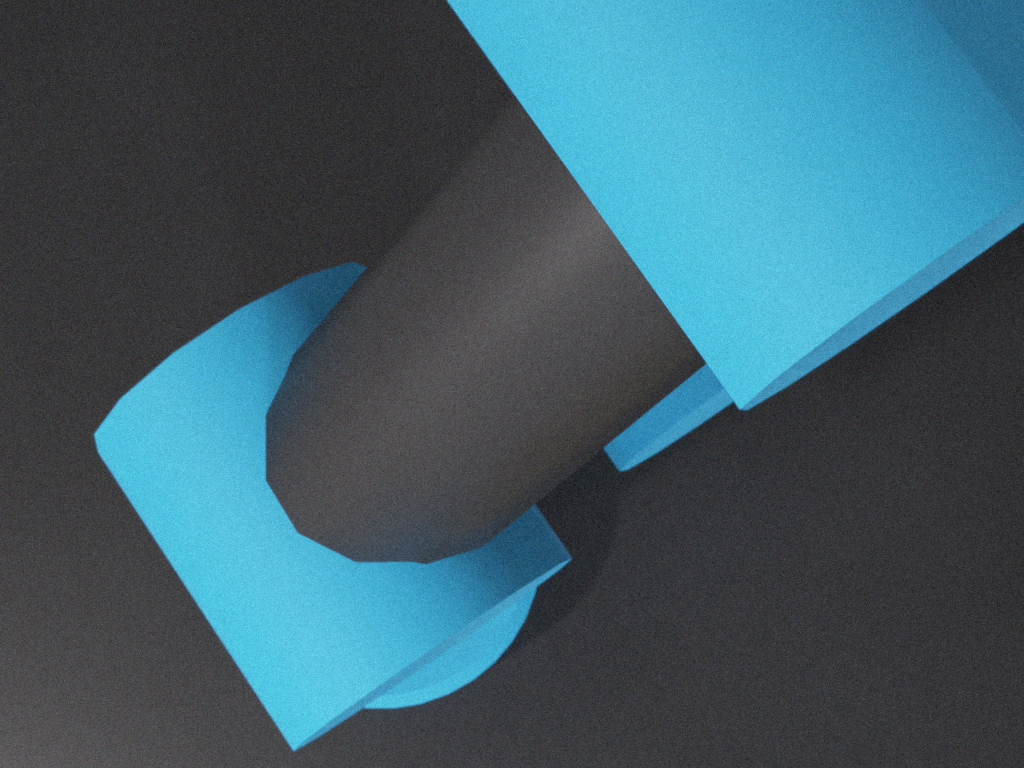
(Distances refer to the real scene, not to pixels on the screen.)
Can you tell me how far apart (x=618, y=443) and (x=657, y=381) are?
137 mm

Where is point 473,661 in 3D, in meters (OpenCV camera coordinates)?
(-0.012, 0.084, 0.531)

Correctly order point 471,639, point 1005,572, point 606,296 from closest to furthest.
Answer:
1. point 606,296
2. point 471,639
3. point 1005,572

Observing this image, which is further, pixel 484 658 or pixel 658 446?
pixel 484 658

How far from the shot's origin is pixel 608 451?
0.447m

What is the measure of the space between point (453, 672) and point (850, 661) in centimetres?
13.2

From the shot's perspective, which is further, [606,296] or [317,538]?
[317,538]

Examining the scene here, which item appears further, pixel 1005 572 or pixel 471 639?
pixel 1005 572

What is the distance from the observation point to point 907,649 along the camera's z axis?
1.857 ft

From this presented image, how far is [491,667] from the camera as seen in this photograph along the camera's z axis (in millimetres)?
565

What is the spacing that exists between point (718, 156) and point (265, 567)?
160mm

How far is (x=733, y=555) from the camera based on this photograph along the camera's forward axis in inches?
22.48

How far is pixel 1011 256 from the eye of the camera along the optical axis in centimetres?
58.6

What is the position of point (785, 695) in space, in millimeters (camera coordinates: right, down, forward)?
(88, 101, 564)

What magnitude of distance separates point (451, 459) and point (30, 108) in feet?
1.087

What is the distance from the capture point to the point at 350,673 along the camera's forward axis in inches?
14.00

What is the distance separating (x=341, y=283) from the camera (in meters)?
0.380

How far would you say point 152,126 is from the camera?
59.4cm

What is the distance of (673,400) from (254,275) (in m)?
0.212

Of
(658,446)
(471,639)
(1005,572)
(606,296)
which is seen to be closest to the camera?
(606,296)

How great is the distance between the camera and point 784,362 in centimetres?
24.5

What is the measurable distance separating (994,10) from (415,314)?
11.5 cm

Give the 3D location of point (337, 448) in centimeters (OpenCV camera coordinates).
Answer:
(-3.4, 1.2, 33.8)
